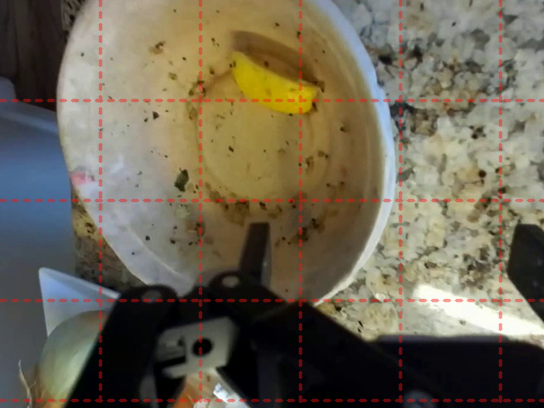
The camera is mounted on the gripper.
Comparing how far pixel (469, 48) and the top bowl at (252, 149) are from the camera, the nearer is pixel (469, 48).
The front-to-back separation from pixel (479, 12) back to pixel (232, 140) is 3.1 inches.
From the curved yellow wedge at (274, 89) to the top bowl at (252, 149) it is 2.0 inches.
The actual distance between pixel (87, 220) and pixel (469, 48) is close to 12.8 inches.
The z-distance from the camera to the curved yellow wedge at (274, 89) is 10.1 inches.
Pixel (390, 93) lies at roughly 10.0 inches from the camera.
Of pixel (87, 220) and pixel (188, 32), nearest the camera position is pixel (188, 32).
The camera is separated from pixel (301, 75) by 10.4 inches.
